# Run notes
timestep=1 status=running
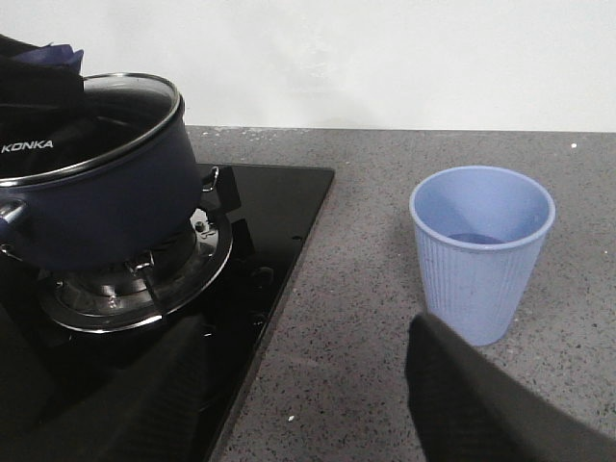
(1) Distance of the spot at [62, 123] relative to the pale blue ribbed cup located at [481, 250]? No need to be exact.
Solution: Roughly 0.29 m.
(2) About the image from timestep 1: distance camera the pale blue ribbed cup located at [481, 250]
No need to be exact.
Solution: Roughly 0.26 m from the viewpoint.
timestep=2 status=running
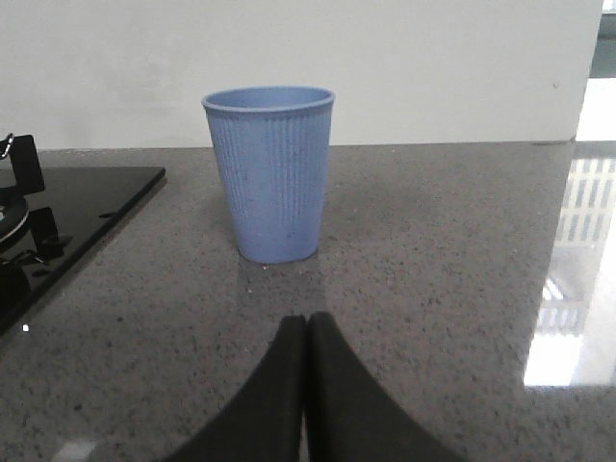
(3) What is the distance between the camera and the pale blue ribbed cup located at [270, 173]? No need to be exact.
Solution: Roughly 0.27 m.
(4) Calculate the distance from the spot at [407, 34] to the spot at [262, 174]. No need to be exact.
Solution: It's about 0.36 m.
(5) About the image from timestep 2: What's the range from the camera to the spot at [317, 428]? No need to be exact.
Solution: Depth: 0.09 m.
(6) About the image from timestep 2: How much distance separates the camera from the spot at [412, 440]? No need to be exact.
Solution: Maybe 0.07 m.
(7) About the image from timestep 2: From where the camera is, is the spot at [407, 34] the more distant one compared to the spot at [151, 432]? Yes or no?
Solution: yes
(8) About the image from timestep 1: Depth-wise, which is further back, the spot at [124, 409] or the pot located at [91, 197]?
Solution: The pot located at [91, 197] is further.
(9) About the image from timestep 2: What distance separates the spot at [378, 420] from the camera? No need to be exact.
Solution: Estimated at 0.07 m.
